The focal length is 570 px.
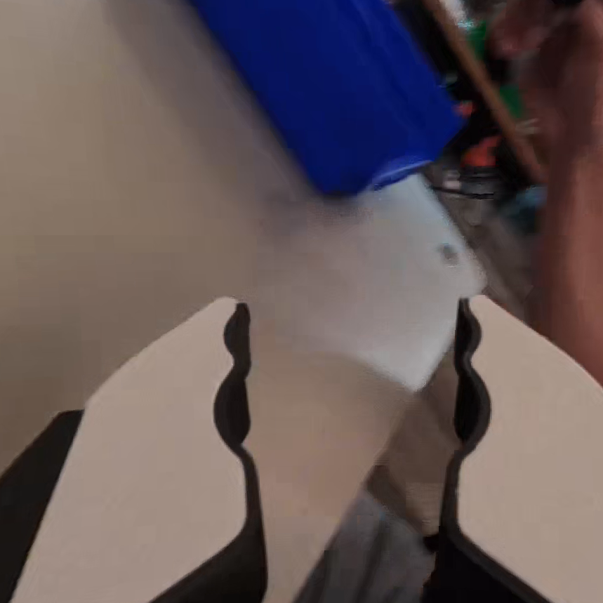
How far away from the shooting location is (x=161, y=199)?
1.123 ft

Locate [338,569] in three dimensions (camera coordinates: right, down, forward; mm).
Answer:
(32, 214, 433)

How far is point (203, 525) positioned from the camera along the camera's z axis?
0.072 metres

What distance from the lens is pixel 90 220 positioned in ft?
0.961

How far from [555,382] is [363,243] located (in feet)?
1.425

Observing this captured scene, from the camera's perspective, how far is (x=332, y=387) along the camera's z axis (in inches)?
14.50

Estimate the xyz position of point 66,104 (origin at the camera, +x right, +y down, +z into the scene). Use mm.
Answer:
(-121, -102, 325)

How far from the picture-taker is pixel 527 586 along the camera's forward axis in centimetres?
6.0

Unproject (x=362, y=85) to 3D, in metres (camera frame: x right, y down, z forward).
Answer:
(0.051, -0.161, 0.439)

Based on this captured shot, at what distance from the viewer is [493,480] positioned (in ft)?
0.245

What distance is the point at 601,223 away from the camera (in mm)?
417

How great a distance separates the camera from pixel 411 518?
1.553 meters

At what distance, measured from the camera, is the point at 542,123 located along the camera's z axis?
0.441 m
